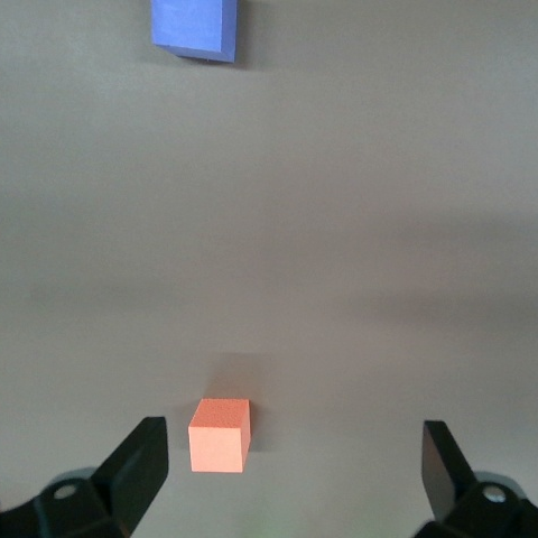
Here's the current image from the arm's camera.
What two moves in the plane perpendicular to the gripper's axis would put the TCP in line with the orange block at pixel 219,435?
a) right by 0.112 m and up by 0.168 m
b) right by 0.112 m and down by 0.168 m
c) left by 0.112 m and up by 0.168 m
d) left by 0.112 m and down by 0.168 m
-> d)
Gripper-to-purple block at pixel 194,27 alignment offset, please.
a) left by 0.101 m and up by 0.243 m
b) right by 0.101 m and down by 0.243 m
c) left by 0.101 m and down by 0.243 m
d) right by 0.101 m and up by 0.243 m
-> a)
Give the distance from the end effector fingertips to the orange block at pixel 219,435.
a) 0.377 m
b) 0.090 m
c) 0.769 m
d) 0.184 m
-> a)
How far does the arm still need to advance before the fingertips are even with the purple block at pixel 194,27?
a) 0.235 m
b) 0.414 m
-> a)
